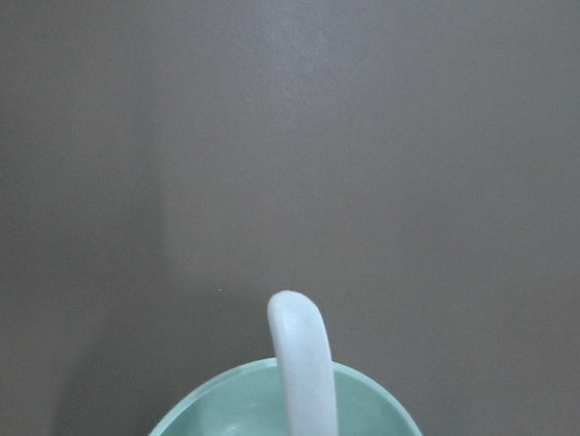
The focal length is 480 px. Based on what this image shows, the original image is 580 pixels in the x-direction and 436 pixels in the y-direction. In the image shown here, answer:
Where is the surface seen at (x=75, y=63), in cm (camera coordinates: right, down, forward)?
(-10.7, -7.7, 23.8)

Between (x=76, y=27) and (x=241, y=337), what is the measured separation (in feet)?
0.583

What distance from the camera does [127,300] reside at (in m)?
0.231

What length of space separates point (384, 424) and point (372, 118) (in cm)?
16.4

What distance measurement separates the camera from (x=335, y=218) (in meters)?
0.268

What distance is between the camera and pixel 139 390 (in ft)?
0.748

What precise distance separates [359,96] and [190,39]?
100 mm

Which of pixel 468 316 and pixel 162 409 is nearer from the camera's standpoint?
pixel 162 409

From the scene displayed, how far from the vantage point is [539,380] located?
292 mm

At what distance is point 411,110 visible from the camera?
291mm

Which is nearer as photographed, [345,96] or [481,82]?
[345,96]

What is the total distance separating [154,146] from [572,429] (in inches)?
11.57

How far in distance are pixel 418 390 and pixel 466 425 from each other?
3.6 centimetres

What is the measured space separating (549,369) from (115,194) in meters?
0.270

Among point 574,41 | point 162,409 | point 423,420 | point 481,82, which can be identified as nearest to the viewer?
point 162,409

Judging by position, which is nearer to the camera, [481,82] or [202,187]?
[202,187]

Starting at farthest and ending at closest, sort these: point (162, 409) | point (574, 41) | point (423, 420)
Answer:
point (574, 41) → point (423, 420) → point (162, 409)

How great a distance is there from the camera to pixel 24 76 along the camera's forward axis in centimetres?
23.1

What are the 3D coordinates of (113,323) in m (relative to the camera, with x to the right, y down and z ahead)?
(-0.084, 0.050, 0.228)

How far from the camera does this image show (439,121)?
0.970 feet

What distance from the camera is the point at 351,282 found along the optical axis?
0.266m

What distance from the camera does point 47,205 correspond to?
227 mm

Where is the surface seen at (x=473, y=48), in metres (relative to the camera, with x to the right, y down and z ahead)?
(0.117, -0.108, 0.310)
